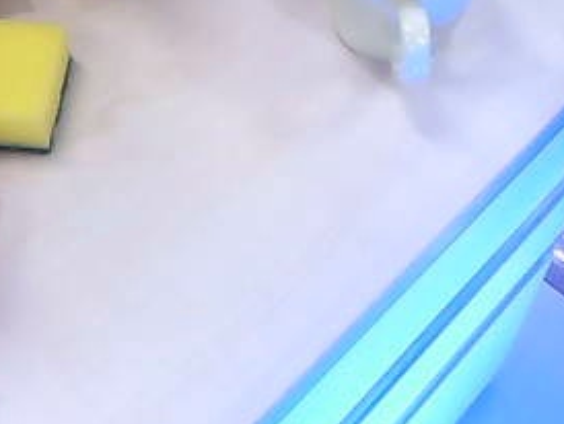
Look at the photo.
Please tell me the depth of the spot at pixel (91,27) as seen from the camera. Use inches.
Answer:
22.7in.
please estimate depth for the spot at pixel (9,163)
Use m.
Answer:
0.526m.
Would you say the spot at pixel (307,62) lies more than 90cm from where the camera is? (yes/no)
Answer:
No.
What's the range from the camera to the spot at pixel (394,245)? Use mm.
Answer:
498mm.
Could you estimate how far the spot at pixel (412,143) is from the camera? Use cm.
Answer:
53.2cm.
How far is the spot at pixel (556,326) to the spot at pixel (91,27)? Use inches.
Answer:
35.8in.
